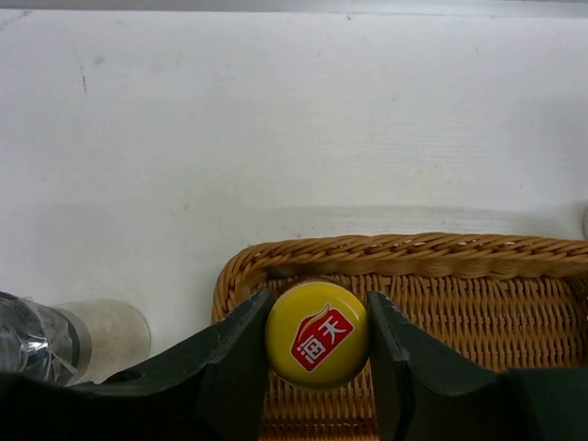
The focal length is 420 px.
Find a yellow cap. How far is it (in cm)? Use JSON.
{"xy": [317, 328], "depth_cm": 12.4}
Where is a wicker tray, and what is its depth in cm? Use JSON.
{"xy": [511, 301], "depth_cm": 32.6}
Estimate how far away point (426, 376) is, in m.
0.07
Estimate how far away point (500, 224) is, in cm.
34.6
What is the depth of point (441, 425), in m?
0.05
